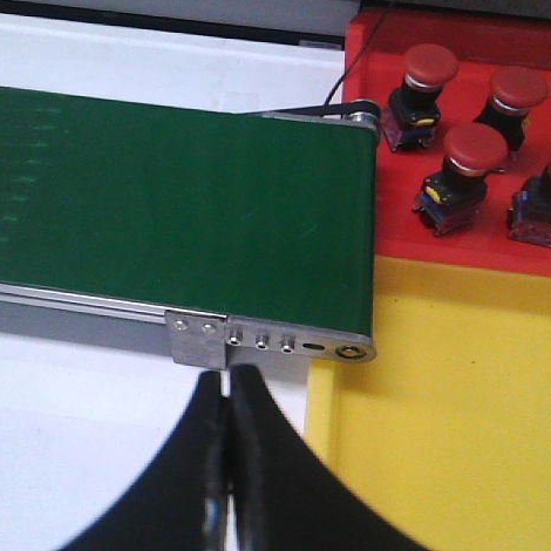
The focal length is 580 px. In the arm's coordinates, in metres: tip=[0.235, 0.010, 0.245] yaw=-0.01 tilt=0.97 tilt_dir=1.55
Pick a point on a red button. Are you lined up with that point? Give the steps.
Red button: pixel (432, 63)
Where the gripper would land if lowered straight down: below the picture
Gap right in the picture ≈ 0.142 m
Gap up in the picture ≈ 0.294 m
Picture right, in the arm's axes = (cos(yaw), sin(yaw)) = (cos(-0.01), sin(-0.01)) = (1.000, -0.010)
Picture up, in the arm's axes = (-sin(yaw), cos(yaw)) = (0.010, 1.000)
Move = gap right · picture right + gap up · picture up = 0.142 · (1.000, -0.010) + 0.294 · (0.010, 1.000) = (0.145, 0.293) m
New position = tip + move = (0.235, 0.010) + (0.145, 0.293) = (0.380, 0.303) m
Length of the move = √(0.145² + 0.293²) = 0.327 m
Lined up (within 0.02 m)? 0.327 ≥ 0.02, so no
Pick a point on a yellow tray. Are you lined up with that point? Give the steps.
Yellow tray: pixel (466, 433)
Where the gripper would land if lowered straight down: below the picture
Gap right in the picture ≈ 0.136 m
Gap up in the picture ≈ 0.068 m
Picture right, in the arm's axes = (cos(yaw), sin(yaw)) = (cos(-0.01), sin(-0.01)) = (1.000, -0.010)
Picture up, in the arm's axes = (-sin(yaw), cos(yaw)) = (0.010, 1.000)
Move = gap right · picture right + gap up · picture up = 0.136 · (1.000, -0.010) + 0.068 · (0.010, 1.000) = (0.137, 0.067) m
New position = tip + move = (0.235, 0.010) + (0.137, 0.067) = (0.372, 0.077) m
Length of the move = √(0.137² + 0.067²) = 0.153 m
Lined up (within 0.02 m)? 0.153 ≥ 0.02, so no
